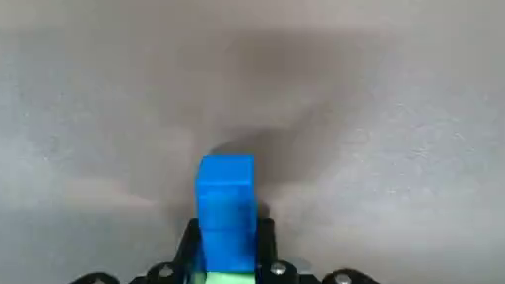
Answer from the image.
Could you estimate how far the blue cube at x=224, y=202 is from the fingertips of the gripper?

3.4cm.

